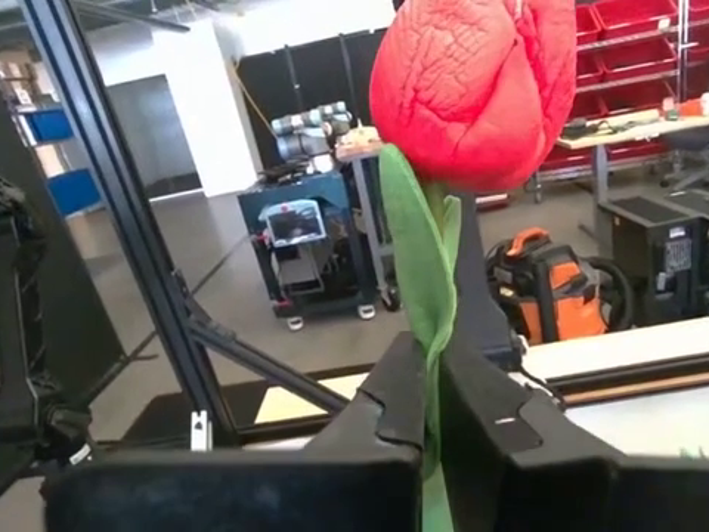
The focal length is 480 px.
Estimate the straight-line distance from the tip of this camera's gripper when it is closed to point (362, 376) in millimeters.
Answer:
712

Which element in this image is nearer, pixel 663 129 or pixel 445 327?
pixel 445 327

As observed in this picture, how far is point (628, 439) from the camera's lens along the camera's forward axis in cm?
52.9

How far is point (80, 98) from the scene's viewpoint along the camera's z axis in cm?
49.6

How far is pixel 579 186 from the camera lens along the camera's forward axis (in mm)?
3922

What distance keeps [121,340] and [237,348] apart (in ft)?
9.774

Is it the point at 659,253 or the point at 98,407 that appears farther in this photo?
the point at 98,407

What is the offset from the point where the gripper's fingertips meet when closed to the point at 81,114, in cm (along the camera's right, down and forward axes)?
(-29.4, -17.3, 39.4)

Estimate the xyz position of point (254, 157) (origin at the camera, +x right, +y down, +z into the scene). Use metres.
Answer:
(-1.016, -1.119, 5.010)

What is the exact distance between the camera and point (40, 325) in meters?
0.675

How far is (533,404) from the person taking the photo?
69mm

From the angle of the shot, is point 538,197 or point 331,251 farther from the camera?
point 538,197

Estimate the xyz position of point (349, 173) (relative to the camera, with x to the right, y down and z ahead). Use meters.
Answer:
(-0.023, -0.522, 2.714)

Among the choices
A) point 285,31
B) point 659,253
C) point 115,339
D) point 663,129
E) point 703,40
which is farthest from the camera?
point 285,31

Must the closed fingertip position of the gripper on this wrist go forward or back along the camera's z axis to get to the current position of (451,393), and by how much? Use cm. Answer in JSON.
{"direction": "back", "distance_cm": 2.6}

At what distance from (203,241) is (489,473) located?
499.5 cm

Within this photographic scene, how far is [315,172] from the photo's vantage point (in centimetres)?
257.0

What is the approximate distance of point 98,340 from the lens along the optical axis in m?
2.880

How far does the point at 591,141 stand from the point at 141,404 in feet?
9.199

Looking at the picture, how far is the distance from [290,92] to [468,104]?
4894mm

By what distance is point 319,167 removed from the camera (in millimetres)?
2555

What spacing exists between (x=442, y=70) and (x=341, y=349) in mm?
2493

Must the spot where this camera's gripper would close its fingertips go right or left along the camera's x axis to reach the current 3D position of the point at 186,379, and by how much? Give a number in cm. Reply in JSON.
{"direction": "left", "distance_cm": 22.6}

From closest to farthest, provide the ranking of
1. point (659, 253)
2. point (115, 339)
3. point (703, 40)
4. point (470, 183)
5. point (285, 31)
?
point (470, 183) → point (659, 253) → point (115, 339) → point (703, 40) → point (285, 31)

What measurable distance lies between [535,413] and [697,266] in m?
2.331

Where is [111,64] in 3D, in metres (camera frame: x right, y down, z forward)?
(-2.423, -2.021, 4.943)

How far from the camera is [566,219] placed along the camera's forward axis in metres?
3.337
